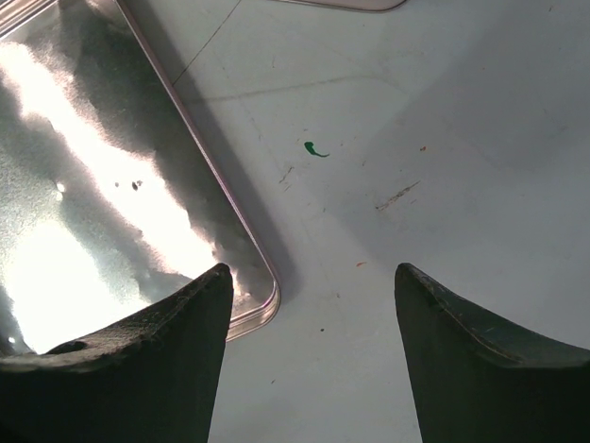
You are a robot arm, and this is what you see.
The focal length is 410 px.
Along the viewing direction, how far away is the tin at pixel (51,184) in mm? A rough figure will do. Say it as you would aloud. Two hundred fifteen millimetres
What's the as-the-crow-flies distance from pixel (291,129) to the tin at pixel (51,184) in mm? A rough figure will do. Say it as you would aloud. One hundred twenty-nine millimetres
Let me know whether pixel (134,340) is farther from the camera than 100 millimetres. No
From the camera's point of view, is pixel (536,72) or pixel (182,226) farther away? Pixel (182,226)
